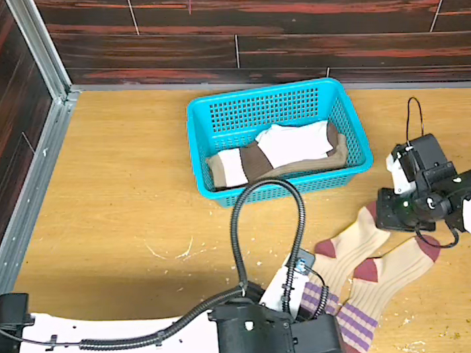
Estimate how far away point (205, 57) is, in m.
1.173
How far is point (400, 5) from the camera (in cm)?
105.7
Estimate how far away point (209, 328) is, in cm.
49.2
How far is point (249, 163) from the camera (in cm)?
101.6
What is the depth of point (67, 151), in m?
1.107
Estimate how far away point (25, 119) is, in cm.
111.1
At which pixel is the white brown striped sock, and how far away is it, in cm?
(287, 143), 105.1 cm
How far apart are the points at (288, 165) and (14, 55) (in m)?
0.657
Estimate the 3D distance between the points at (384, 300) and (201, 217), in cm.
39.1
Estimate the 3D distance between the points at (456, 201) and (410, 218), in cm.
15.1
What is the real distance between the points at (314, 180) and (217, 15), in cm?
41.8
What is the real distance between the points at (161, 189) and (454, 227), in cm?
62.5
